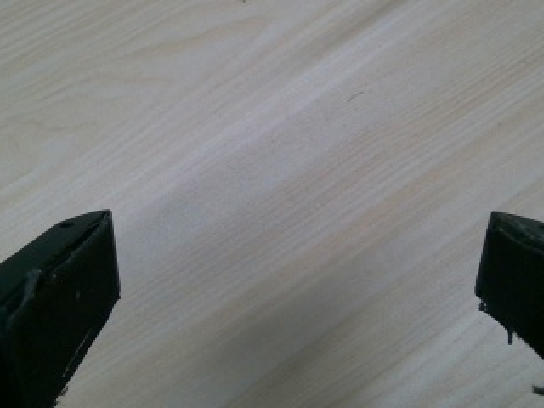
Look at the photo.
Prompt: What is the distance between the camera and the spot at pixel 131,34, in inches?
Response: 7.0 inches

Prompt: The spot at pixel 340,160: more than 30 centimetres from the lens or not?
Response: no

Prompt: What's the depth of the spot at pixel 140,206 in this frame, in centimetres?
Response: 15.4 centimetres

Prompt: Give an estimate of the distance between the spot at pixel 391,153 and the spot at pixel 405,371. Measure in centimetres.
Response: 8.6 centimetres

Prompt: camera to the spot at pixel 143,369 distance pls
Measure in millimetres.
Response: 135 millimetres

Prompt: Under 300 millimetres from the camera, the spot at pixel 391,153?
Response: yes

